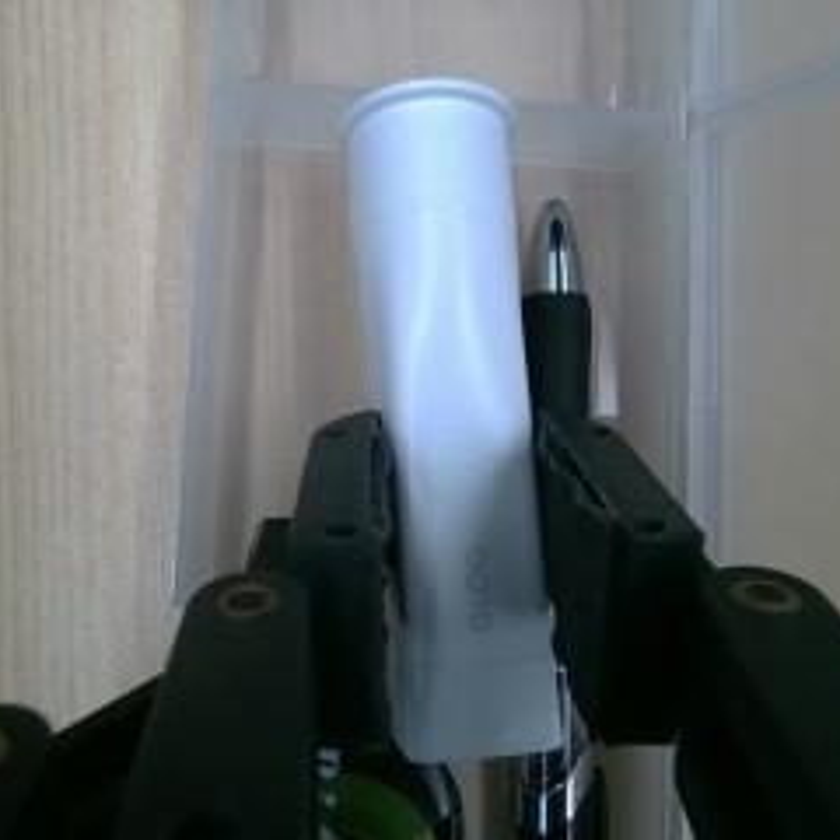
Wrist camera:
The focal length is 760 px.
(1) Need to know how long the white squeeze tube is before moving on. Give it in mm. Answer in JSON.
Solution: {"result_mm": 79}
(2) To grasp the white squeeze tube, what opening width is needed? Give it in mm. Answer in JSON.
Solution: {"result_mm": 17}
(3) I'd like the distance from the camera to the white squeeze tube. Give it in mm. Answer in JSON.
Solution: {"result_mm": 90}
